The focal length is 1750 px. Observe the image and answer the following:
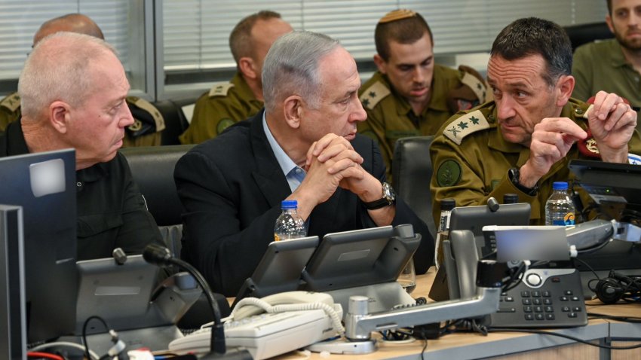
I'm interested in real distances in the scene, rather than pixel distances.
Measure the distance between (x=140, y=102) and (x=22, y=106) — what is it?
153 inches

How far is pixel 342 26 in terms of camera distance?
32.4 ft

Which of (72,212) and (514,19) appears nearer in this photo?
(72,212)

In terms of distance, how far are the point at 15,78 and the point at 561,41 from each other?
159 inches

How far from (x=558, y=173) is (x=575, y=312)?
1475 mm

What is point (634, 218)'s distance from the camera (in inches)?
151

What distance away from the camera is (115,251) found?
3.39 meters

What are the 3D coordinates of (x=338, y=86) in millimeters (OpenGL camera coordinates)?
(52, 261, -4918)

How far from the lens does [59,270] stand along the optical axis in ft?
10.5

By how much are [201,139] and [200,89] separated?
1262mm

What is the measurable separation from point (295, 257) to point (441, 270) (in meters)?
0.51

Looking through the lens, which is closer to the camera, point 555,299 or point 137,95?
point 555,299

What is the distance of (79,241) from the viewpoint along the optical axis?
4483 mm

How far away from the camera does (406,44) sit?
8.49 meters

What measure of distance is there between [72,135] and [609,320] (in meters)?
1.40

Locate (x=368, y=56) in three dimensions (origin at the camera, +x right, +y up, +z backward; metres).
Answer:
(0.27, 0.71, -9.99)

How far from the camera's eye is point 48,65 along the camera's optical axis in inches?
171

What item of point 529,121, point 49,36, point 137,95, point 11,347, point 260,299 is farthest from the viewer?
point 137,95

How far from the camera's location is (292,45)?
194 inches

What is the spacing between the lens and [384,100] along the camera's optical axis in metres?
8.58

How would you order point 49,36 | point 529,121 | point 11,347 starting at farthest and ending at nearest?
point 529,121
point 49,36
point 11,347

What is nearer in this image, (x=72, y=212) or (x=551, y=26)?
(x=72, y=212)

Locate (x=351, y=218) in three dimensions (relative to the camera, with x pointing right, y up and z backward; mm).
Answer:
(89, -108, -4989)
